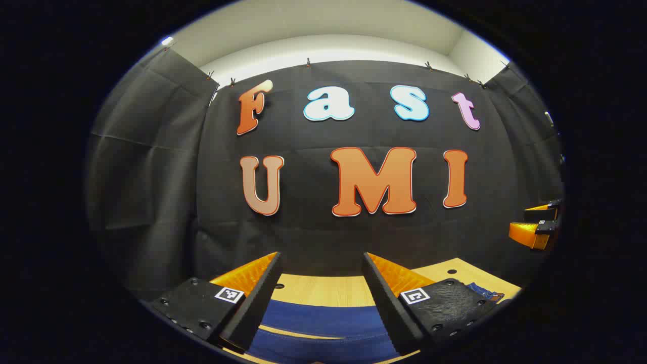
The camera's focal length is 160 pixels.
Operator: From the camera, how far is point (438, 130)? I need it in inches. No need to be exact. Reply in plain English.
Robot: The estimated depth of point (438, 130) from the camera is 21 in.
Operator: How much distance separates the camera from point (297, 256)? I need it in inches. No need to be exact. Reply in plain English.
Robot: Along the camera's viewing axis, point (297, 256) is 27 in out.
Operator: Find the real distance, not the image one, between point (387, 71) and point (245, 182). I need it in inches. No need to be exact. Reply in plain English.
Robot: As the crow flies, point (387, 71) to point (245, 182) is 39 in.
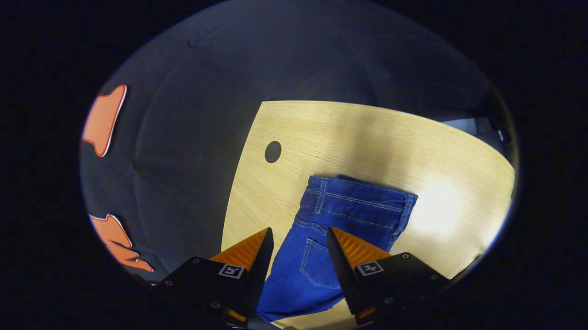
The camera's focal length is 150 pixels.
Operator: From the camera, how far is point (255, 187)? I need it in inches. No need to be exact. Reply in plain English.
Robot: The estimated depth of point (255, 187) from the camera is 14 in.
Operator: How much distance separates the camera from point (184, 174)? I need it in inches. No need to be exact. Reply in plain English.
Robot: Along the camera's viewing axis, point (184, 174) is 11 in out.
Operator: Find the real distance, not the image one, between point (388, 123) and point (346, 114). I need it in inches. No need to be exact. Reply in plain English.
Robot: As the crow flies, point (388, 123) to point (346, 114) is 3 in.
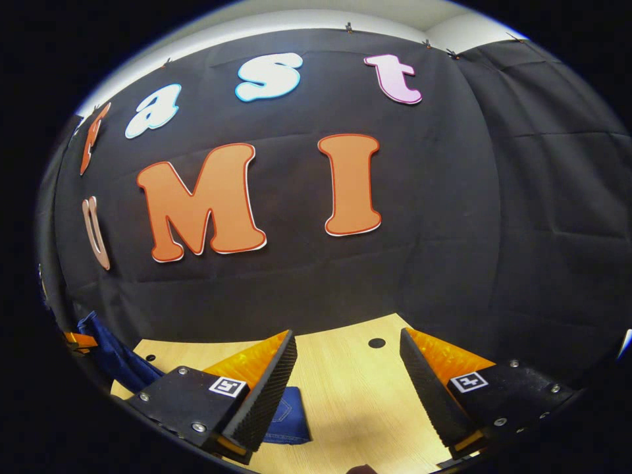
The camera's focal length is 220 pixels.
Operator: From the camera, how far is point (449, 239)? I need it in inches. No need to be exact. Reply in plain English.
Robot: The estimated depth of point (449, 239) from the camera is 24 in.
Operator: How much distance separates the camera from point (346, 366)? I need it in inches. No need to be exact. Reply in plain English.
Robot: Along the camera's viewing axis, point (346, 366) is 19 in out.
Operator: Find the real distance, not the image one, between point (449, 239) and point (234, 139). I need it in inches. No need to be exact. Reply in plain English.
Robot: As the crow flies, point (449, 239) to point (234, 139) is 29 in.
